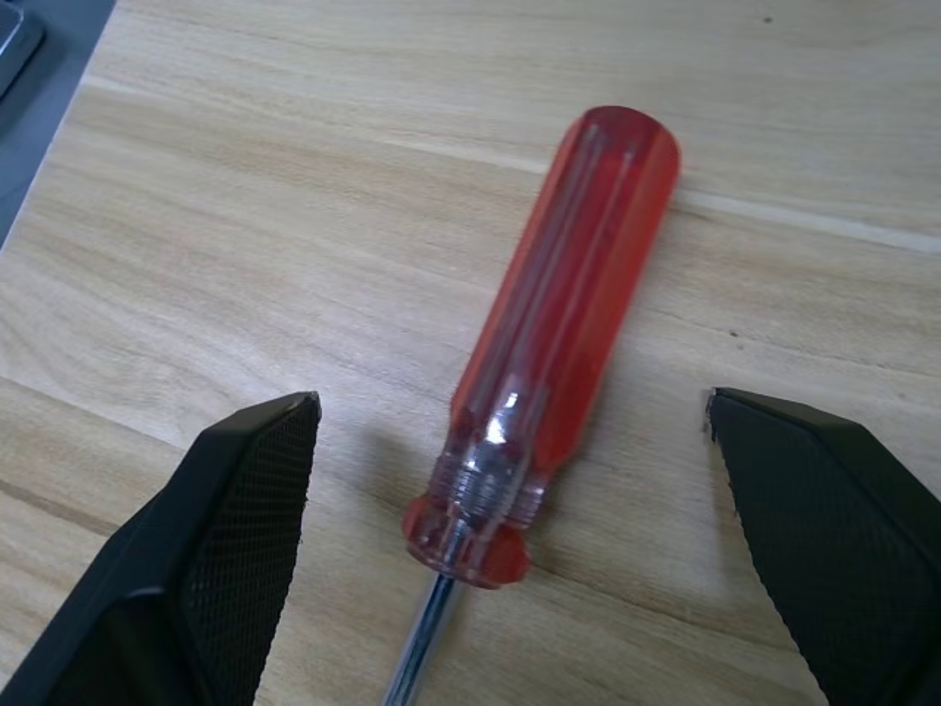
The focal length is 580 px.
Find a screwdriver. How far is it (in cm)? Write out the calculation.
Pixel: (566, 325)
Edge pixels: (458, 387), (579, 436)
Size in pixels = √((579 - 458)² + (436 - 387)²) = 131 px
Actual size ≈ 2.3 cm
Distance = focal length × actual size / size in pixels = 580 × 2.3 / 131 = 10.2 cm
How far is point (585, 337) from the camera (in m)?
0.10
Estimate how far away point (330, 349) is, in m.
0.13
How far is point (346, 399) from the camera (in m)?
0.12
